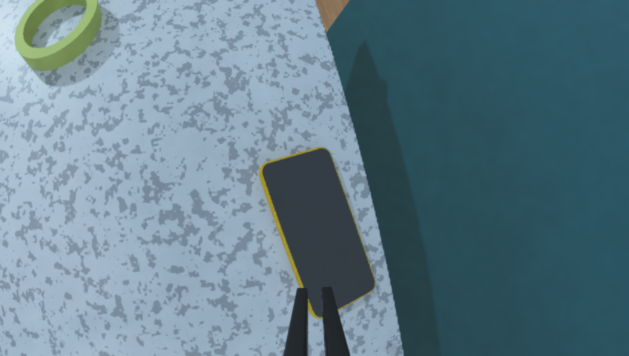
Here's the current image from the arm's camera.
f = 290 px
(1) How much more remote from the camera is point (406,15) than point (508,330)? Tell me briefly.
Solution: My estimate is 3.9 inches.
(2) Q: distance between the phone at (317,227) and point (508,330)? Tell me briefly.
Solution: About 14.8 inches apart.
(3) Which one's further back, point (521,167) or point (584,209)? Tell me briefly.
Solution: I'd go with point (521,167).
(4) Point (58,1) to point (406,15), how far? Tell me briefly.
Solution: ~20.5 inches
